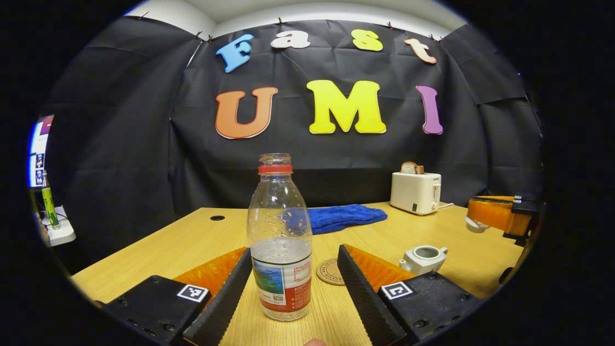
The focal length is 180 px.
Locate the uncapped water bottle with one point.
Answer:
[279,239]

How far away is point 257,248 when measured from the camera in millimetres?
126

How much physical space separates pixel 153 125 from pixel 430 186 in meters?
1.114

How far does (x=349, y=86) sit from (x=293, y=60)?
309 mm

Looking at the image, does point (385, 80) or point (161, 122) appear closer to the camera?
point (161, 122)

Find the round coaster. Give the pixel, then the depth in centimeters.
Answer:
(331, 272), 24.9 centimeters

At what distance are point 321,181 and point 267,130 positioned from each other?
0.319 m

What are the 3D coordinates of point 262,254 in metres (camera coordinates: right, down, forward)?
(-0.036, 0.076, 0.123)

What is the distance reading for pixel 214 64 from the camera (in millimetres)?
647

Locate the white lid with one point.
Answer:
(475, 225)

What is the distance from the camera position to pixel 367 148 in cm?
69.9

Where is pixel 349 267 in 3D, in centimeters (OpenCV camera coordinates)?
(3.4, 8.1, 11.1)

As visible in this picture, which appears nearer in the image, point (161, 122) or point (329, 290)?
point (329, 290)

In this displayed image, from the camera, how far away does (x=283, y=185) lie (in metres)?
0.138

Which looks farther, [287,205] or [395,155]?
[395,155]

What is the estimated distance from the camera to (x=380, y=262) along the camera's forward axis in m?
0.106

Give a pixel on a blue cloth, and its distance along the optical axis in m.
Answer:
(344,217), 0.477 m

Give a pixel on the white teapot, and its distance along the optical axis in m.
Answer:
[424, 258], 0.169 m

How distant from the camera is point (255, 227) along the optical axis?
0.427ft

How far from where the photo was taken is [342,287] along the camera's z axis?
0.683ft

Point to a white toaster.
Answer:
(416, 191)

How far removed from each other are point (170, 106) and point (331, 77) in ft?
2.538

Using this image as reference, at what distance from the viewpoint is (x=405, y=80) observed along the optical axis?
0.679 m
